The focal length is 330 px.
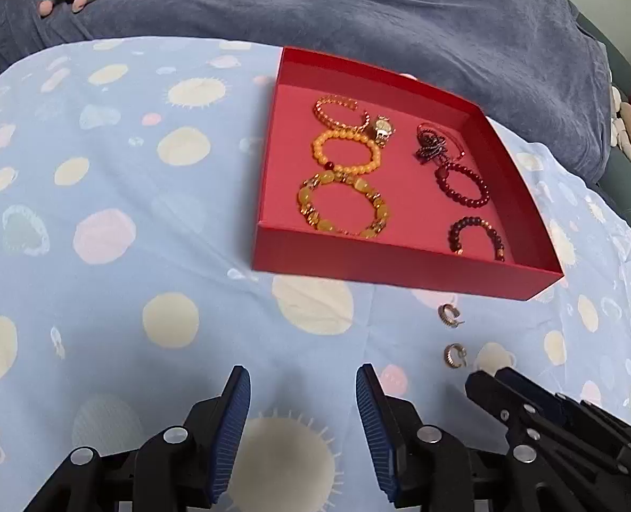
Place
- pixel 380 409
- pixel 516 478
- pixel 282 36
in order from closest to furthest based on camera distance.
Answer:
1. pixel 516 478
2. pixel 380 409
3. pixel 282 36

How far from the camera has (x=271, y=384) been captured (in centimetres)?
17.0

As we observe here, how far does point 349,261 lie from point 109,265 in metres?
0.152

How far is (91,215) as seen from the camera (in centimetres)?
19.5

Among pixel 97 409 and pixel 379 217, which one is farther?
pixel 379 217

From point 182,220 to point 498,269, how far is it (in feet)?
0.718

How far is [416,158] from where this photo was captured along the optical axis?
31.3 centimetres

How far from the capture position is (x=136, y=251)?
190 millimetres

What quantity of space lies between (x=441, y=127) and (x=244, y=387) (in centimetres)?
37.8

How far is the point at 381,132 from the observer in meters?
0.300

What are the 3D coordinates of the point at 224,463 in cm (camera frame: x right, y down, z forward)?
(-2.5, 5.7, 7.4)

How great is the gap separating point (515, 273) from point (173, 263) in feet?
0.773

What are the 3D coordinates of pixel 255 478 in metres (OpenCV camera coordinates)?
(-0.031, 0.115, 0.140)

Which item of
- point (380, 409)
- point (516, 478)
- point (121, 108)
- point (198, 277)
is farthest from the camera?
point (121, 108)

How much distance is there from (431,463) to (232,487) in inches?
4.74

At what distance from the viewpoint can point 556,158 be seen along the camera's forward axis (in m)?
0.886

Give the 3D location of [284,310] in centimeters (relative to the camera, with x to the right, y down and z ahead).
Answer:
(-1.8, 3.2, 19.4)

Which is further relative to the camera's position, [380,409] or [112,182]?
[112,182]

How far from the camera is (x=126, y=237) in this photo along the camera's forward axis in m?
0.194

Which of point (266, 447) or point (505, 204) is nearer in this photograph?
point (266, 447)

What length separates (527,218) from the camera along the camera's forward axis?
0.261 m

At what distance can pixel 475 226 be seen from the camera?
282 mm

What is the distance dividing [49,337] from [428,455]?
20.5 cm
